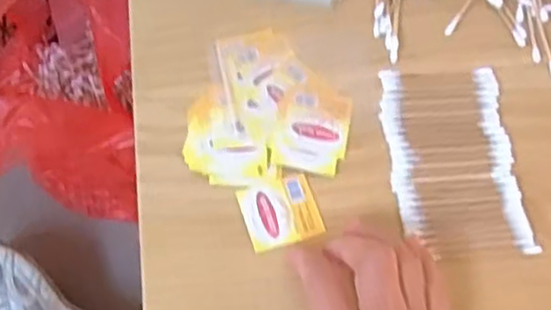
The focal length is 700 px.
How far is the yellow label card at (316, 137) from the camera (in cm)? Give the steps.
Endpoints: (329, 92), (311, 173)
True size: about 5.1 cm
Apparent size = sqrt((329 - 311)^2 + (173 - 92)^2) = 83 px
Distance = focal length * true size / apparent size = 700 * 5.1 / 83 = 43.0 cm
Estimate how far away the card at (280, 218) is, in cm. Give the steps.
Endpoints: (244, 224), (315, 200)
True size: about 4.4 cm
Apparent size = sqrt((315 - 244)^2 + (224 - 200)^2) = 75 px
Distance = focal length * true size / apparent size = 700 * 4.4 / 75 = 41.1 cm
